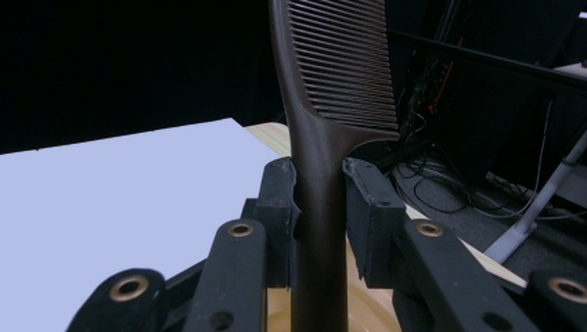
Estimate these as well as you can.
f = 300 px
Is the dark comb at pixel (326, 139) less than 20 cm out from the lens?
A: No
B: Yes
B
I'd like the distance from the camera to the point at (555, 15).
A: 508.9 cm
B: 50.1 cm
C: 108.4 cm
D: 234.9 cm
C
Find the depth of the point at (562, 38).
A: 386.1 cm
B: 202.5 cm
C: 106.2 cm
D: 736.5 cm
C
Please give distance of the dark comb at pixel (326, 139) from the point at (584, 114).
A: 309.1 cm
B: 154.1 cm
B
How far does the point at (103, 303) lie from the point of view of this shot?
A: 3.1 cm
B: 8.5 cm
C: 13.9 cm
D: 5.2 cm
D
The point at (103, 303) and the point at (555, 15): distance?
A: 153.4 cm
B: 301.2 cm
A
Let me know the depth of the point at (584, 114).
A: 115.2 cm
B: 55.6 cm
A
